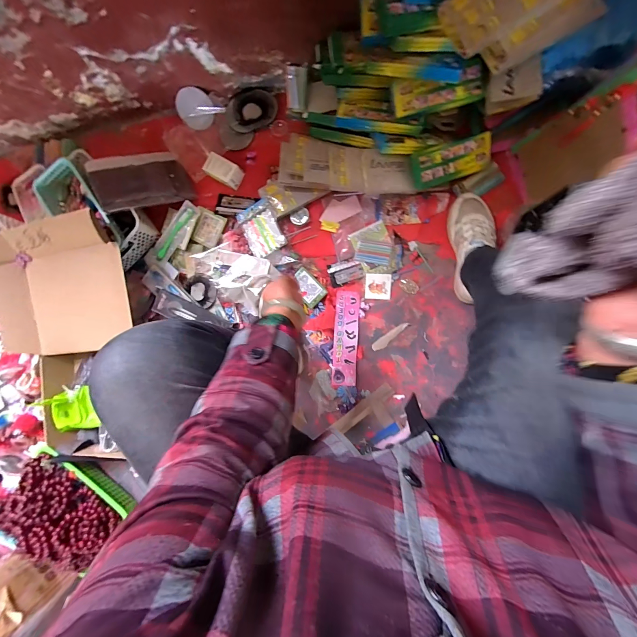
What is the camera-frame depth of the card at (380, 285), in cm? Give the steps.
Edges: (364, 287), (391, 287)
Actual size across the view: about 6.8 cm
Size in the image = 391 - 364 = 27 px
Focal length: about 290 px
Distance from the camera = focal length * actual size / size in the image = 290 * 6.8 / 27 = 73.0 cm
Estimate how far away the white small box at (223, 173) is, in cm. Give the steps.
Edges: (205, 160), (242, 181)
Actual size across the view: about 10.8 cm
Size in the image = sqrt((242 - 205)^2 + (181 - 160)^2) = 43 px
Distance from the camera = focal length * actual size / size in the image = 290 * 10.8 / 43 = 72.8 cm
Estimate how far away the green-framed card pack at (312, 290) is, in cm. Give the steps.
Edges: (295, 273), (321, 301)
Actual size across the view: about 9.7 cm
Size in the image = sqrt((321 - 295)^2 + (301 - 273)^2) = 38 px
Distance from the camera = focal length * actual size / size in the image = 290 * 9.7 / 38 = 74.0 cm
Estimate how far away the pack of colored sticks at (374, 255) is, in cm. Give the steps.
Edges: (354, 252), (393, 255)
Actual size across the view: about 9.6 cm
Size in the image = sqrt((393 - 354)^2 + (255 - 252)^2) = 39 px
Distance from the camera = focal length * actual size / size in the image = 290 * 9.6 / 39 = 71.4 cm
